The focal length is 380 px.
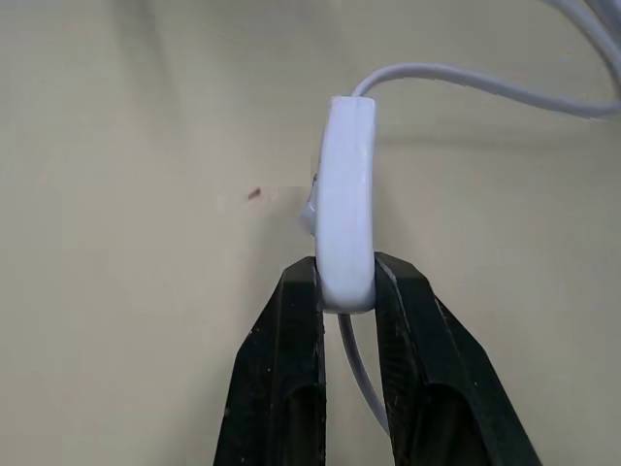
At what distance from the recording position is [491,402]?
6.0 cm

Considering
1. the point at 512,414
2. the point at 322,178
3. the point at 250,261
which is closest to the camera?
the point at 512,414

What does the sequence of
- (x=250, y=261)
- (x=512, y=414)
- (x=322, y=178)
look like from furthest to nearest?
(x=250, y=261)
(x=322, y=178)
(x=512, y=414)

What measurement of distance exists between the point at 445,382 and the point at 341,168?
54 millimetres

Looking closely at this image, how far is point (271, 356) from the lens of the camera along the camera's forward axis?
67mm

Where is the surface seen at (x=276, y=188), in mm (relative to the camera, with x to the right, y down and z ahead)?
(-13, -20, 173)

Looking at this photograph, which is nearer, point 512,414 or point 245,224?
point 512,414

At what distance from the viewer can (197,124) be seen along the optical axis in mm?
190

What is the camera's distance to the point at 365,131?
9.6 centimetres

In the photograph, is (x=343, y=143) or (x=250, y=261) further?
(x=250, y=261)

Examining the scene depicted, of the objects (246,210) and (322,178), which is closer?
(322,178)

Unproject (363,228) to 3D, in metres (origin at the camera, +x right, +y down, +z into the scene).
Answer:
(0.013, -0.001, 0.089)

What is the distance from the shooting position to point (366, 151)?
0.095 metres

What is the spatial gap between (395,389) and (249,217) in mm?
111

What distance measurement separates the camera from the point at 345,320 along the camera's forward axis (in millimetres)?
112

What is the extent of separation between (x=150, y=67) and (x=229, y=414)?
0.650ft

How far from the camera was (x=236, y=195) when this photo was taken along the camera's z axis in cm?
17.3

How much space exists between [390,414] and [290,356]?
0.027 metres

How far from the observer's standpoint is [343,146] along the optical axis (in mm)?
95

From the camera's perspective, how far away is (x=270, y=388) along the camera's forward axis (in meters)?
0.062

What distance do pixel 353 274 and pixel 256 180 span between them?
0.101 meters

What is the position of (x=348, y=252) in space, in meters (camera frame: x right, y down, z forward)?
(0.010, 0.005, 0.088)

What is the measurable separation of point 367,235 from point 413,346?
3.0cm
